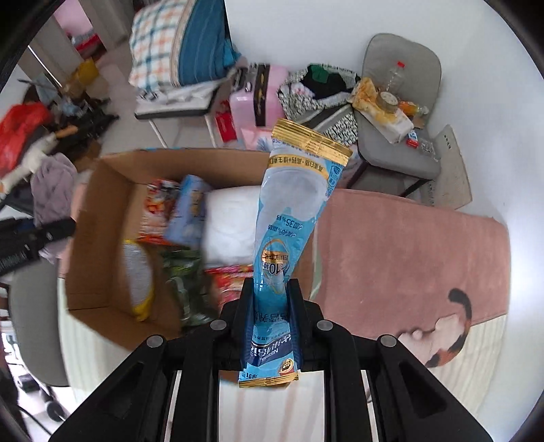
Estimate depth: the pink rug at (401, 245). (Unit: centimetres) 31.2 cm
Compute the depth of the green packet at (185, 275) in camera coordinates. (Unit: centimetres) 25.4 cm
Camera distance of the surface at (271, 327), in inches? 4.1 in
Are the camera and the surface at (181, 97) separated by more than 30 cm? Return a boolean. true
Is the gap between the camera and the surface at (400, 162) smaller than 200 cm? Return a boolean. true
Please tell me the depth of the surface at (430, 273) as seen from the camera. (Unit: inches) 11.8 in
